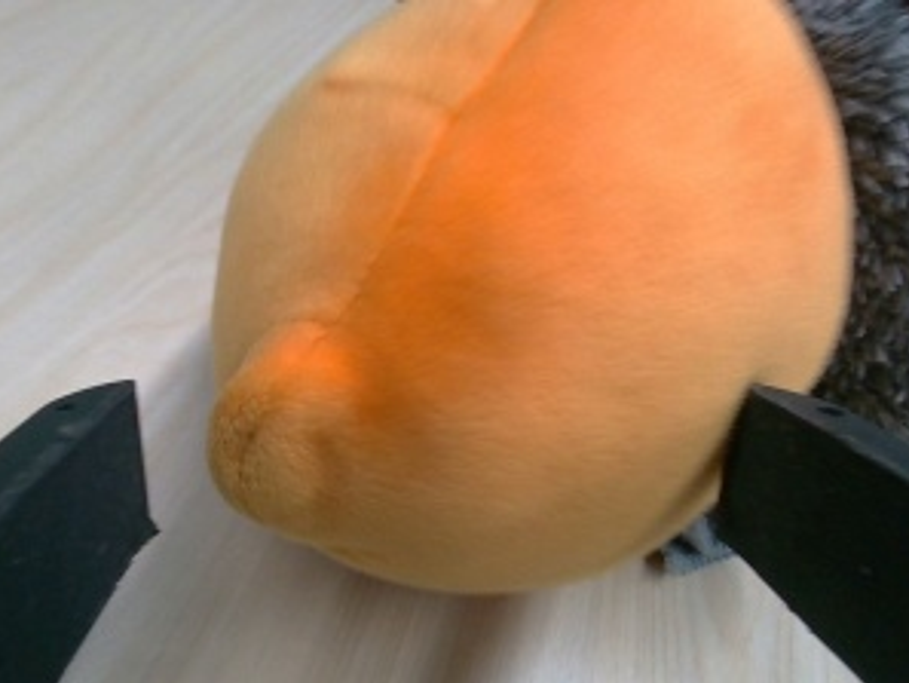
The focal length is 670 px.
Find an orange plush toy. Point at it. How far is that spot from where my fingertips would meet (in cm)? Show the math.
Where the fingertips would meet: pixel (430, 411), depth ≈ 11.4 cm
Orange plush toy: pixel (537, 277), depth ≈ 7.7 cm
Forward = object depth - fingertip depth = 7.7 - 11.4 = -3.7 cm
Right of the fingertips ≈ 0.9 cm
Down from the fingertips ≈ -1.8 cm
Total distance = √(forward² + right² + down²) = √((-3.7)² + 0.9² + (-1.8)²) = 4.2 cm
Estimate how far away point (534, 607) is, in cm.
16.1
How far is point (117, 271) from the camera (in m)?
0.215
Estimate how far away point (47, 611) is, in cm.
7.1
